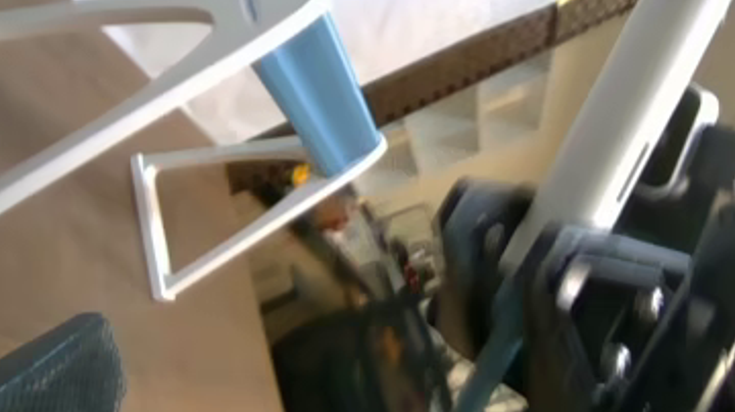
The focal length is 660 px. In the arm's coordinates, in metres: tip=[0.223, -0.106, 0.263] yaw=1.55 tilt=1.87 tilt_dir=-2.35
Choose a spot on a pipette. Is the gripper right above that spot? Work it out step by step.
Pipette: pixel (629, 107)
Where the gripper would land: left of the picture
Offset right in the picture ≈ -0.048 m (measured parallel to the ground, though from here the point appears right of the landing spot)
Offset up in the picture ≈ 0.094 m
Picture right, in the arm's axes = (cos(yaw), sin(yaw)) = (cos(1.55), sin(1.55)) = (0.021, 1.000)
Picture up, in the arm's axes = (-sin(yaw), cos(yaw)) = (-1.000, 0.021)
Move = offset right × picture right + offset up × picture up = -0.048 × (0.021, 1.000) + 0.094 × (-1.000, 0.021) = (-0.095, -0.046) m
New position = tip + move = (0.223, -0.106) + (-0.095, -0.046) = (0.128, -0.152) m
Length of the move = √((-0.095)² + (-0.046)²) = 0.106 m
Lined up (within 0.02 m)? 0.106 ≥ 0.02, so no
